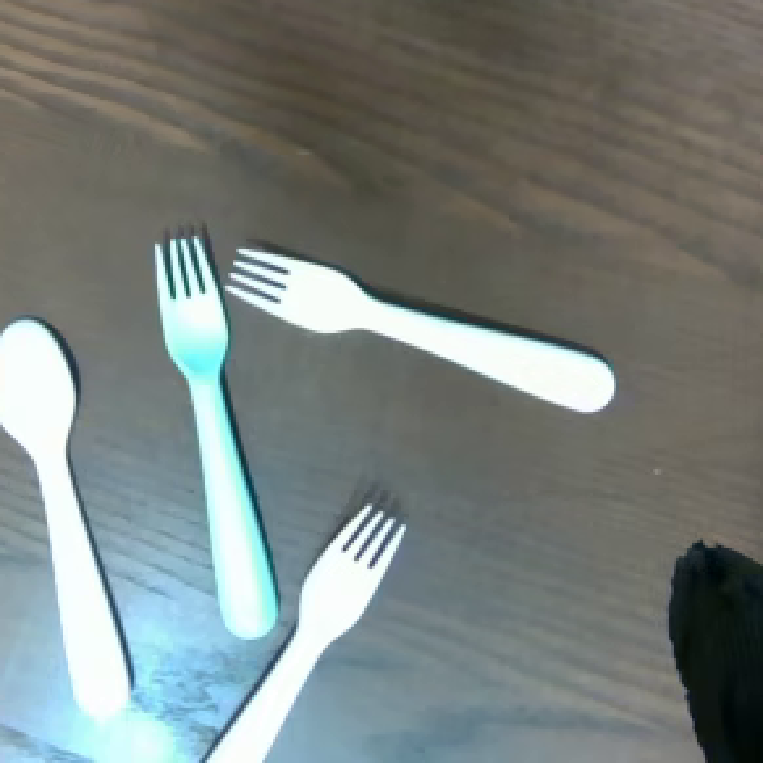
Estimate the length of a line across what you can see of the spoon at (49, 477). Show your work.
Physical size ≈ 15.9 cm
Edges: (20, 322), (93, 713)
Size in the image = √((93 - 20)² + (713 - 322)²) = 398 px
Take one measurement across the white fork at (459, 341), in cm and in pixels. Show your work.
Physical size ≈ 16.3 cm
Edges: (231, 272), (615, 388)
Size in the image = √((615 - 231)² + (388 - 272)²) = 401 px
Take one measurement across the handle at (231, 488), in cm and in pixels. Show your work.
Physical size ≈ 10.3 cm
Edges: (216, 377), (253, 637)
Size in the image = √((253 - 216)² + (637 - 377)²) = 263 px
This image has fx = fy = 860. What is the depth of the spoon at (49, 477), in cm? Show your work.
Distance = focal length × physical size / size in the image = 860 × 15.9 / 398 = 34.4 cm
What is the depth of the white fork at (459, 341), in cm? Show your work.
Distance = focal length × physical size / size in the image = 860 × 16.3 / 401 = 35.0 cm
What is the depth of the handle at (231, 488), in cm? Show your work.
Distance = focal length × physical size / size in the image = 860 × 10.3 / 263 = 33.7 cm
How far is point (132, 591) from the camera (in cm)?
34.1
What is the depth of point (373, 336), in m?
0.350
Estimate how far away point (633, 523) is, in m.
0.341
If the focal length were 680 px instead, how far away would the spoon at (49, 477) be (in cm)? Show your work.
Distance = focal length × physical size / size in the image = 680 × 15.9 / 398 = 27.2 cm
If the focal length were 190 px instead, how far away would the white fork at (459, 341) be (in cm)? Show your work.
Distance = focal length × physical size / size in the image = 190 × 16.3 / 401 = 7.7 cm
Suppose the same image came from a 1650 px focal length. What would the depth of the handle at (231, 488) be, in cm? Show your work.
Distance = focal length × physical size / size in the image = 1650 × 10.3 / 263 = 64.6 cm
